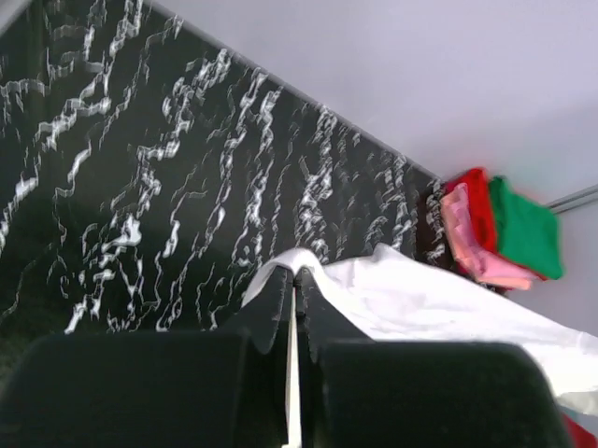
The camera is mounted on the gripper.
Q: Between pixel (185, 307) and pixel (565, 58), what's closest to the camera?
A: Pixel (185, 307)
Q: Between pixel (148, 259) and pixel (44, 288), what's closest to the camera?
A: Pixel (44, 288)
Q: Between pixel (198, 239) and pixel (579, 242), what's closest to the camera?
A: Pixel (198, 239)
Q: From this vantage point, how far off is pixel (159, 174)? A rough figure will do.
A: 52 centimetres
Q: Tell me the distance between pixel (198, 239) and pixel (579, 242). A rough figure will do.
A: 90 centimetres
